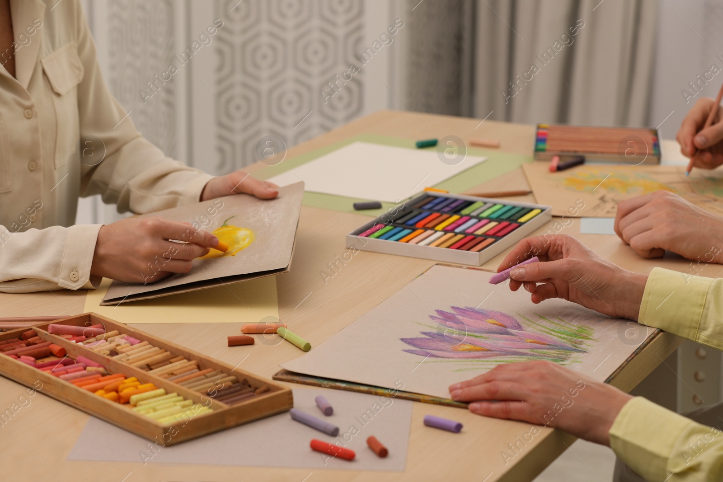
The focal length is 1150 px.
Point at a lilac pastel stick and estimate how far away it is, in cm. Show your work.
Pixel: (507, 272)
Opposite edges: (490, 282), (537, 257)
Size in the image = sqrt((537 - 490)^2 + (282 - 257)^2) = 53 px
True size ≈ 6.2 cm
Distance = focal length * true size / size in the image = 1150 * 6.2 / 53 = 134.5 cm
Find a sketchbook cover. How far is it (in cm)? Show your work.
Pixel: (225, 267)
Opposite edges: (102, 305), (300, 208)
Size in the image = sqrt((300 - 102)^2 + (305 - 208)^2) = 220 px
True size ≈ 26.9 cm
Distance = focal length * true size / size in the image = 1150 * 26.9 / 220 = 140.6 cm
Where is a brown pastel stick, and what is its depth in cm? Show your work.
Pixel: (261, 327)
Opposite edges: (241, 329), (285, 326)
Size in the image = sqrt((285 - 241)^2 + (329 - 326)^2) = 44 px
True size ≈ 5.0 cm
Distance = focal length * true size / size in the image = 1150 * 5.0 / 44 = 130.7 cm
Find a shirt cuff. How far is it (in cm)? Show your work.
Pixel: (674, 302)
Opposite edges: (643, 297), (704, 306)
Size in the image = sqrt((704 - 643)^2 + (306 - 297)^2) = 62 px
True size ≈ 7.0 cm
Distance = focal length * true size / size in the image = 1150 * 7.0 / 62 = 129.8 cm
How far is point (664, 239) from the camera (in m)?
1.464
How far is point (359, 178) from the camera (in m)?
1.820
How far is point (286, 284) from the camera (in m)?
1.421
